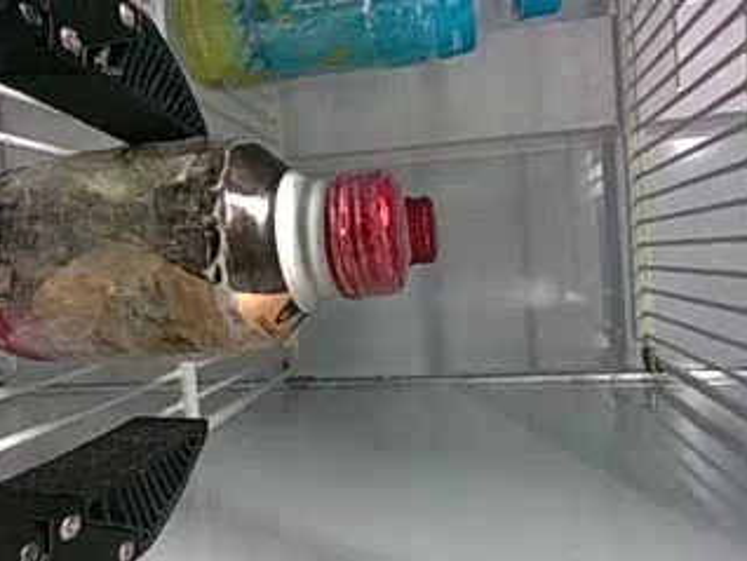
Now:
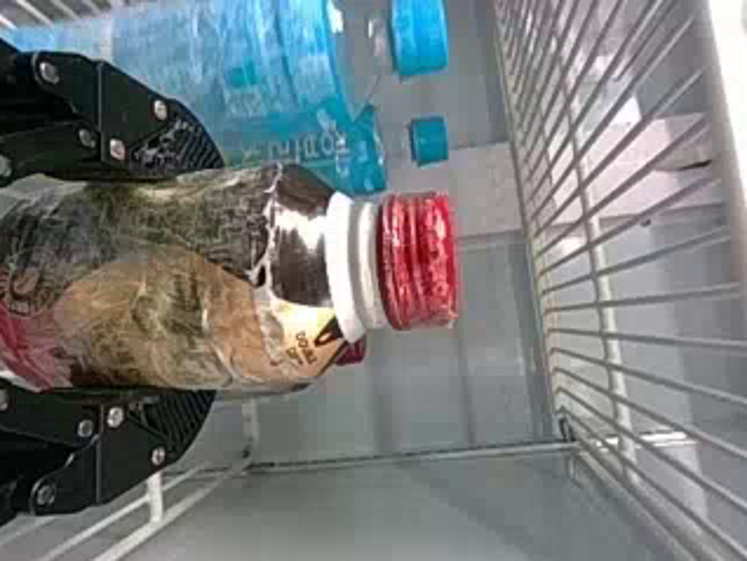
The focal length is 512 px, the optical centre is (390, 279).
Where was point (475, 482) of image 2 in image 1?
[550, 410]
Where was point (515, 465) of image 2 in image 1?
[592, 395]
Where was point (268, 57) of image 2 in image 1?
out of view
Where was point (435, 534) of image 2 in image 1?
[520, 467]
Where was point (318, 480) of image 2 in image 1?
[365, 397]
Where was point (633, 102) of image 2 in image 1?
out of view
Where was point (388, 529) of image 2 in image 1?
[460, 457]
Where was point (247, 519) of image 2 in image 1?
[291, 435]
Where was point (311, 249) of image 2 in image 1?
moved
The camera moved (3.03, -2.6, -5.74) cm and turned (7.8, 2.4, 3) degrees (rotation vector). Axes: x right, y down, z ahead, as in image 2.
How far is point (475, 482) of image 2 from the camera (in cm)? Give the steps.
Match in image 1: (550, 410)
Lens distortion: small
With the camera's turn undone = (550, 410) rotated by (-7.8, -2.4, -3) degrees = (542, 477)
Parallax in x = 542 - 475 = 67 px
Pixels from centre = 542 - 390 = 152 px
Depth = (focal length * move right - pixels from centre * move ahead) / parallax = (512 * 3.03 - 152 * (-5.74)) / 67 = (1551.36 - (-872.48)) / 67 = 2423.84 / 67 = 36.2 cm
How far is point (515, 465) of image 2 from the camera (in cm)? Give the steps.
Match in image 1: (592, 395)
Lens distortion: small
With the camera's turn undone = (592, 395) rotated by (-7.8, -2.4, -3) degrees = (583, 458)
Parallax in x = 583 - 515 = 68 px
Pixels from centre = 583 - 390 = 193 px
Depth = (focal length * move right - pixels from centre * move ahead) / parallax = (512 * 3.03 - 193 * (-5.74)) / 68 = (1551.36 - (-1107.82)) / 68 = 2659.18 / 68 = 39.1 cm
